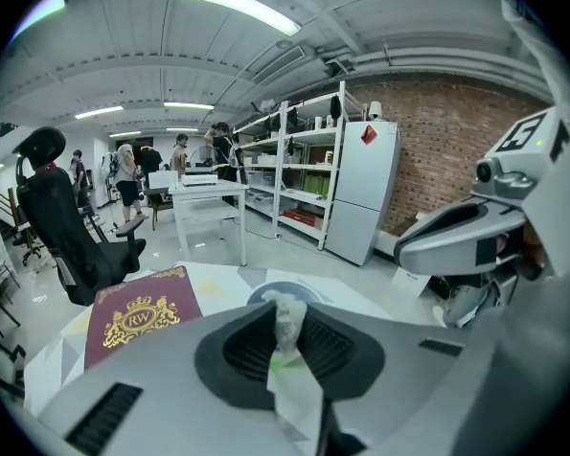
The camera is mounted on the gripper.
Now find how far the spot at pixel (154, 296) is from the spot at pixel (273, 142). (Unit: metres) Straight line: 2.587 m.
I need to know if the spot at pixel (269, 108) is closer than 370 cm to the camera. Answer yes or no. yes
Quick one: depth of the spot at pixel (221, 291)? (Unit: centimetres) The depth is 21.9 cm.
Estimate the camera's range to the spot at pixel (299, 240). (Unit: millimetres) 2043 mm.
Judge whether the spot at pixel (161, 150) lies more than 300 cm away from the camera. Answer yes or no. yes
